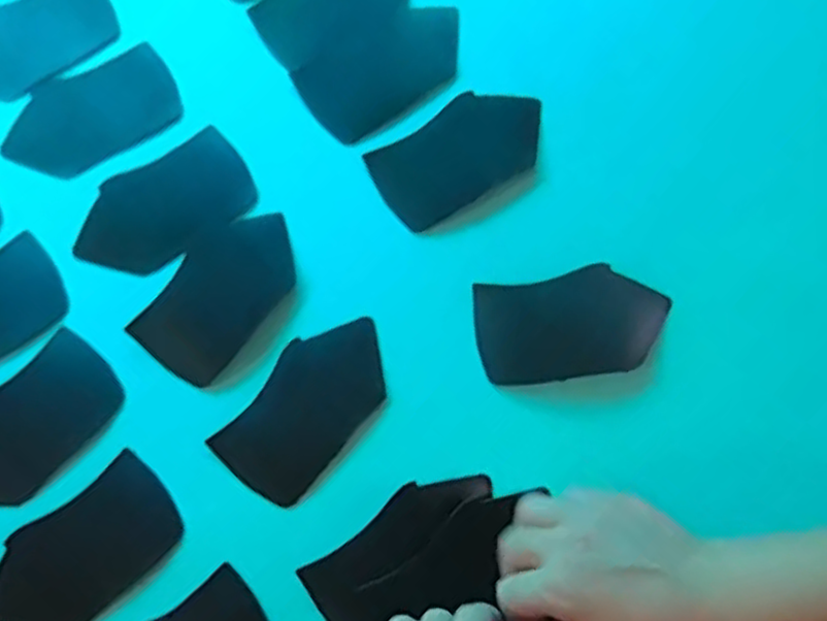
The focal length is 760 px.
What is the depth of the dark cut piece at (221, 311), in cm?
52.8
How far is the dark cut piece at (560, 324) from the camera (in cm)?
50.5
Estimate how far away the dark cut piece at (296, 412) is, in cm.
51.0
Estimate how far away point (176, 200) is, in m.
0.536
